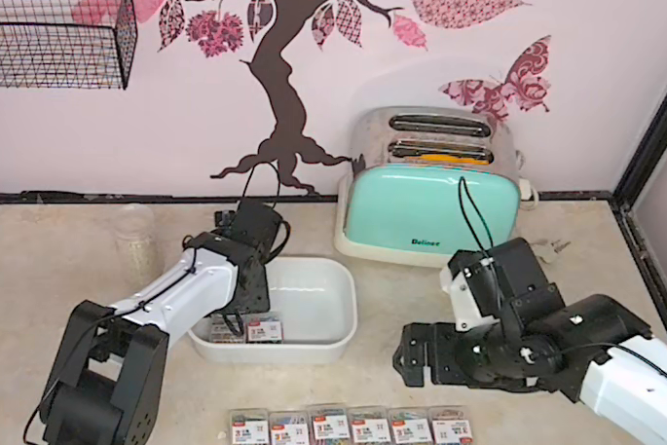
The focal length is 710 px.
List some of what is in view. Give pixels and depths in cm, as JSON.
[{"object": "paper clip box", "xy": [372, 427], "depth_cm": 93.2}, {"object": "paper clip box", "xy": [413, 426], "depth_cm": 93.2}, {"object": "paper clip box", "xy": [453, 439], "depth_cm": 92.8}, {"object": "paper clip box", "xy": [329, 426], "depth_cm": 93.5}, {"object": "paper clip box side-left", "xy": [291, 430], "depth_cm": 93.0}, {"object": "paper clip box", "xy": [249, 429], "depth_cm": 93.0}]
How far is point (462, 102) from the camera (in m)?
1.144
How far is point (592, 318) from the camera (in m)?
0.575
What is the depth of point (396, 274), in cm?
113.8
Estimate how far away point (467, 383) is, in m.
0.729
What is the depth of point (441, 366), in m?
0.725
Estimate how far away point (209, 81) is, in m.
1.096
